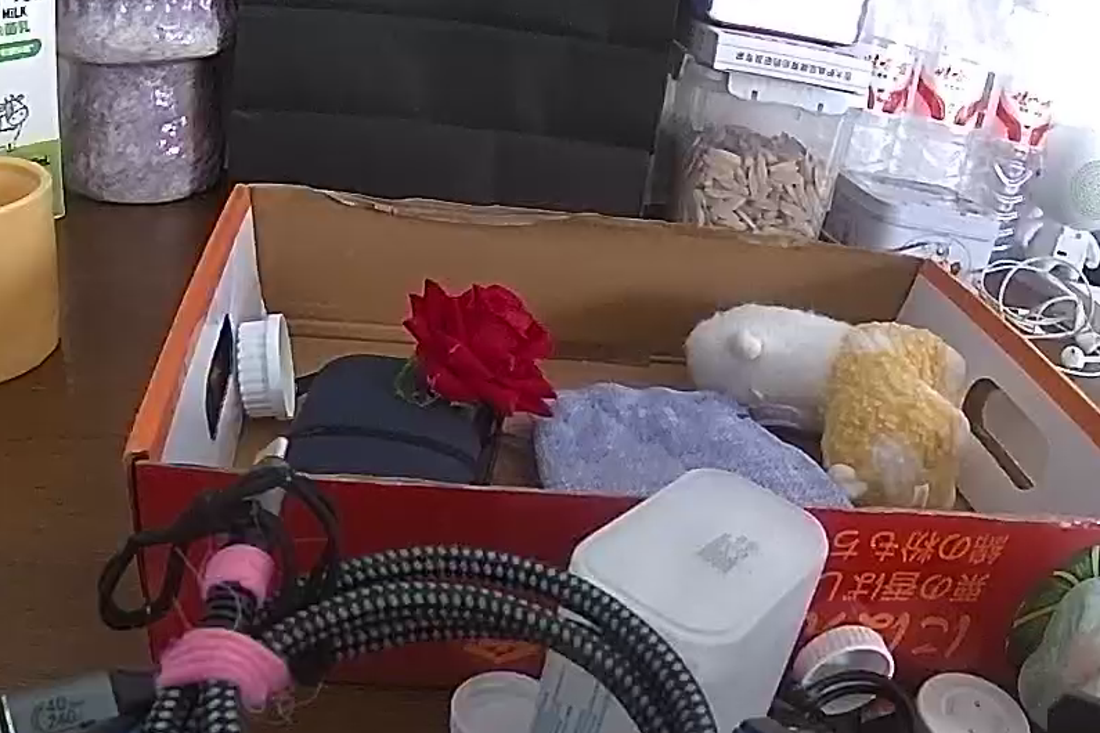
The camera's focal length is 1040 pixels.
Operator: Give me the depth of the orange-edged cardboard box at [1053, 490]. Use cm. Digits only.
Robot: 34.4
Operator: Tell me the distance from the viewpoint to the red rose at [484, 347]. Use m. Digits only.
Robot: 0.345
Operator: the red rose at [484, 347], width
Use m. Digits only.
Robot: 0.047
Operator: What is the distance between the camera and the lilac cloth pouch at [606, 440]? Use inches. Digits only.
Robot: 14.7
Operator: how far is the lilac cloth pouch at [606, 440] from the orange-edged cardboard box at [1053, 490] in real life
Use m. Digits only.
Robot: 0.176
